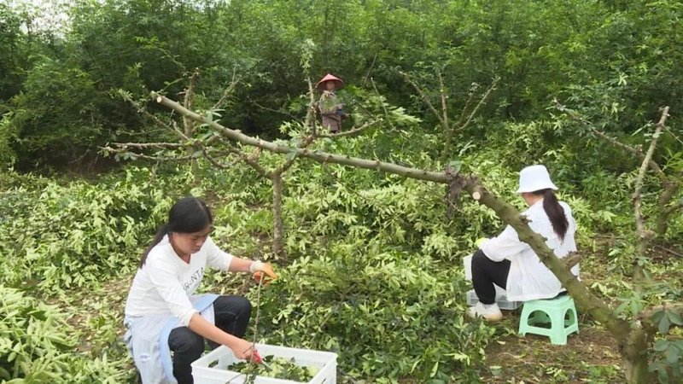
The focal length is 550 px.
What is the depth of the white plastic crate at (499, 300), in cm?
342.8
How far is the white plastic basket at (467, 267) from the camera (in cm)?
350.8
